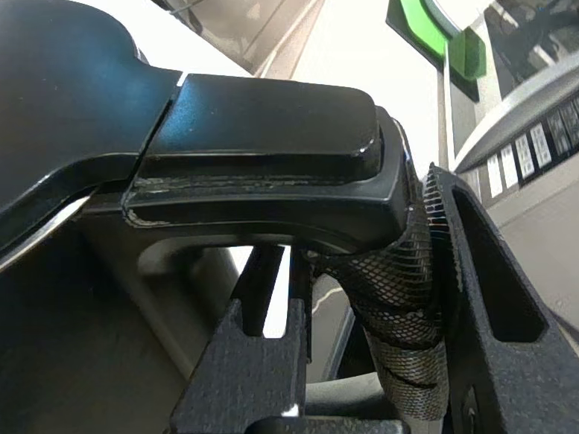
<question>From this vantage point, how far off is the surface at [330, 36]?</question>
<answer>approx. 71.5 centimeters</answer>
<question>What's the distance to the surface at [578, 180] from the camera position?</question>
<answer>approx. 45.1 centimeters</answer>
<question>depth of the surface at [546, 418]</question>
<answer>approx. 6.2 centimeters</answer>
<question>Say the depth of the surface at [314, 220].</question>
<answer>approx. 7.9 centimeters</answer>
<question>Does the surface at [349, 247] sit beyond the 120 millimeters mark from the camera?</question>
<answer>no</answer>
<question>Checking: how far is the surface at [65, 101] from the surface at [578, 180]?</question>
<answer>approx. 49.0 centimeters</answer>
